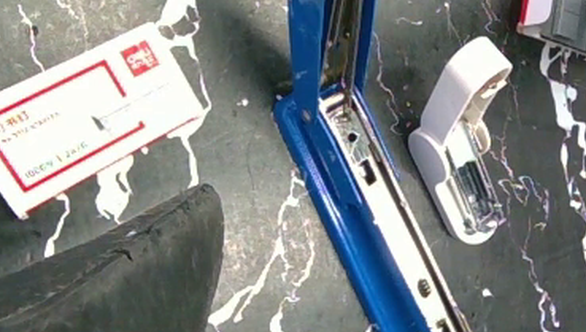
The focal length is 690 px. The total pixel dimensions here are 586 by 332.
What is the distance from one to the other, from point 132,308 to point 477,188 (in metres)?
0.221

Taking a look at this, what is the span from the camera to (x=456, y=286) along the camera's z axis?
0.323 metres

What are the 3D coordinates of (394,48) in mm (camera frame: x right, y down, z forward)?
(46, -52, 301)

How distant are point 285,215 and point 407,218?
0.166ft

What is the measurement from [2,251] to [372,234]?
130 mm

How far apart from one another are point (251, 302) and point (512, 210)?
0.136 meters

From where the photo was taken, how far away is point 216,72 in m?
0.275

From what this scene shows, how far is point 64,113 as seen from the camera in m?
0.243

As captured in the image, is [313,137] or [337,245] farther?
[337,245]

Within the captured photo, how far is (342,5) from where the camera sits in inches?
8.47

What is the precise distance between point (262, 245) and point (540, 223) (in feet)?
0.482

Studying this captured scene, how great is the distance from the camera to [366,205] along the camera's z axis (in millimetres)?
269

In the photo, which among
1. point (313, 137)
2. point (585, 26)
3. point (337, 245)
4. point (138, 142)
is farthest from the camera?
point (585, 26)

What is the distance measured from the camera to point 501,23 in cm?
32.1

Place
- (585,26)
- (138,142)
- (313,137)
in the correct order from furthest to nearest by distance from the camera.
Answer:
(585,26)
(313,137)
(138,142)

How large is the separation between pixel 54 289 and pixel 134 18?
182 mm

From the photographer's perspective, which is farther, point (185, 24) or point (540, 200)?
point (540, 200)

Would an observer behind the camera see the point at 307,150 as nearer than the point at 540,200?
Yes

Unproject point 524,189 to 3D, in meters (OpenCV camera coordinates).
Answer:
(0.117, 0.013, 0.334)

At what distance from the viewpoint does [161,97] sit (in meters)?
0.253

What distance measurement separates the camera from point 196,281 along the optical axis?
0.140 metres

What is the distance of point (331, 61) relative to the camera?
0.240 metres

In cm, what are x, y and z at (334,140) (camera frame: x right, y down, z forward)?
(1.7, -1.0, 26.2)
